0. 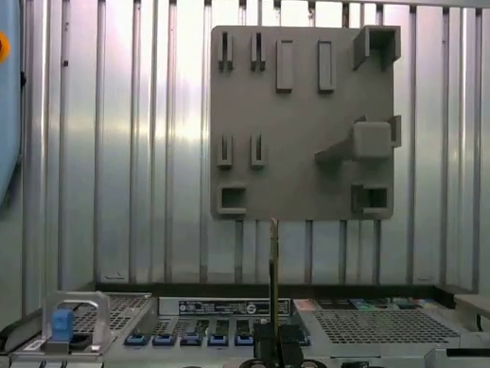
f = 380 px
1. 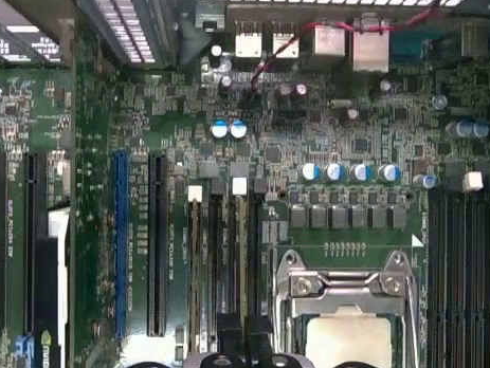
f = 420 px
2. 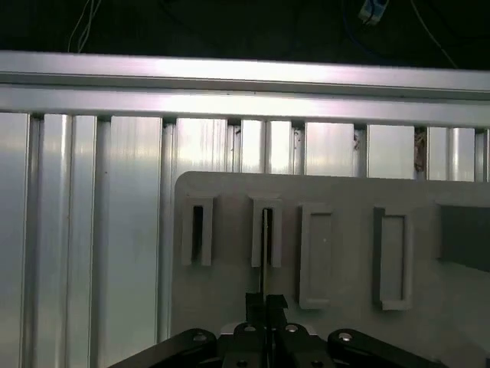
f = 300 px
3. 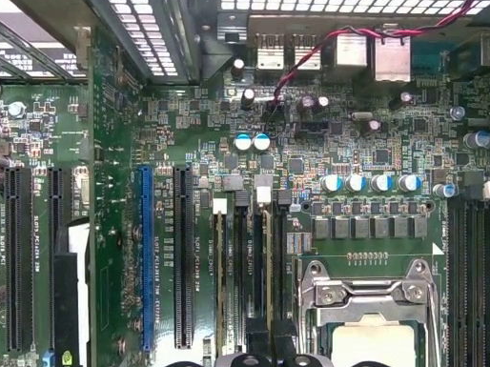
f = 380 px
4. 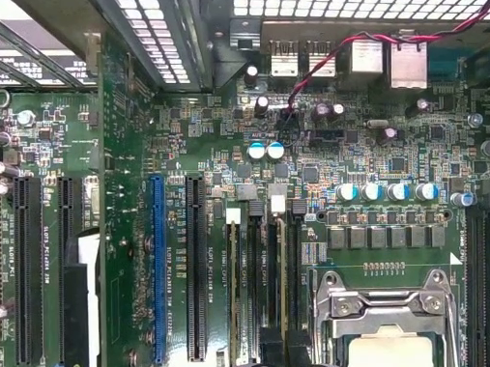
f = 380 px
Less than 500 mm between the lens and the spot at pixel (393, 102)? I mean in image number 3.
Yes
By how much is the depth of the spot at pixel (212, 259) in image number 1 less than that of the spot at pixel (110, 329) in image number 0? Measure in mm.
89 mm
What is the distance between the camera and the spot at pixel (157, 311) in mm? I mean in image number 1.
Approximately 207 mm
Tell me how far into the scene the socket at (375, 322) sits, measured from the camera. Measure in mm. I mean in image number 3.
Approximately 191 mm
